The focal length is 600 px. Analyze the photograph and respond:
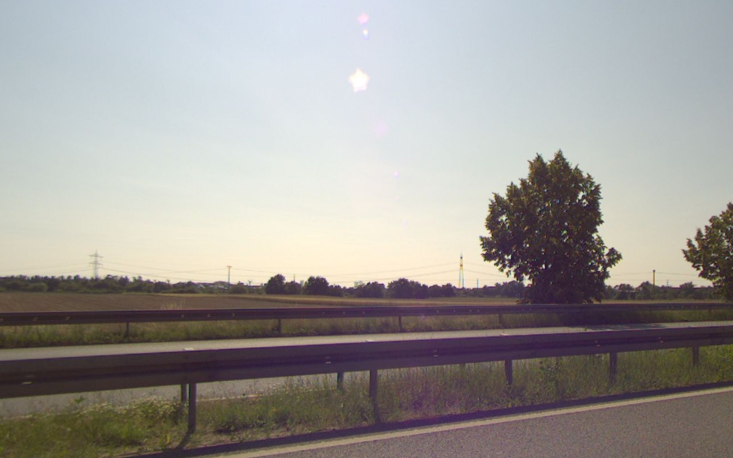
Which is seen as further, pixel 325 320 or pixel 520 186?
pixel 520 186

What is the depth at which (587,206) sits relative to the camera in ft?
85.1

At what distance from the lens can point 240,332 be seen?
16.5 meters

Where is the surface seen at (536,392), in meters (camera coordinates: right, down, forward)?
(2.11, 1.94, 7.14)

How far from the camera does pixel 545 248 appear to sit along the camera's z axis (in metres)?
25.1

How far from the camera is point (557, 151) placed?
26.7m

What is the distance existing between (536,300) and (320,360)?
2070 centimetres

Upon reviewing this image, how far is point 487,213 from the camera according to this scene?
27834 millimetres

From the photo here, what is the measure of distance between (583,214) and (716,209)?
1479cm

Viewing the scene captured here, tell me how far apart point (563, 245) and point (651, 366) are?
1814 cm

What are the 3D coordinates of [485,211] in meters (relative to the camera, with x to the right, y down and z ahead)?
(5.74, -0.80, 28.31)

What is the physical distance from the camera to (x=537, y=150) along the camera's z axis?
27.8m

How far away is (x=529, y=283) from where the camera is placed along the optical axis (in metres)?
25.7

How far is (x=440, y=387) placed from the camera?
24.2ft

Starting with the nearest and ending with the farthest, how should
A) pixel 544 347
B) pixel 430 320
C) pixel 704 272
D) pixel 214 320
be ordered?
pixel 544 347, pixel 214 320, pixel 430 320, pixel 704 272

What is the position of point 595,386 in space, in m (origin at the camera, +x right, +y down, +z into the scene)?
(3.02, 1.99, 7.53)

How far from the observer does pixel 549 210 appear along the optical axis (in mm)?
28931

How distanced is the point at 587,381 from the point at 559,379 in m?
0.36

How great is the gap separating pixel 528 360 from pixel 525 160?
20387mm

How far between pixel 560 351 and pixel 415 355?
2274 millimetres

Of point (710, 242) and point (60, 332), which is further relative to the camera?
point (710, 242)

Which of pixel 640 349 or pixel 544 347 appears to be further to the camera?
pixel 640 349

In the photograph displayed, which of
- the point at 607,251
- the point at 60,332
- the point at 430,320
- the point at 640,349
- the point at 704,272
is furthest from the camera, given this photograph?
the point at 704,272
